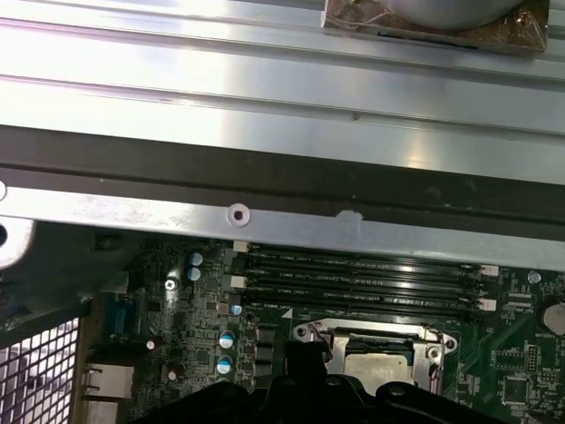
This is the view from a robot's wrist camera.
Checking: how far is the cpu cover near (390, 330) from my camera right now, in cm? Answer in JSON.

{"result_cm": 22.0}

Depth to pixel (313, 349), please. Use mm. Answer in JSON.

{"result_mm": 139}

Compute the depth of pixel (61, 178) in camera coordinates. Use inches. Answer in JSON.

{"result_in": 2.9}

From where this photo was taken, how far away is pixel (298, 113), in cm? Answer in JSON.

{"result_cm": 25.6}

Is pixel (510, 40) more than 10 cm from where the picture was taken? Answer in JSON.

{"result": true}

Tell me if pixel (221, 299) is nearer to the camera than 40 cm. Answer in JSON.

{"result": true}

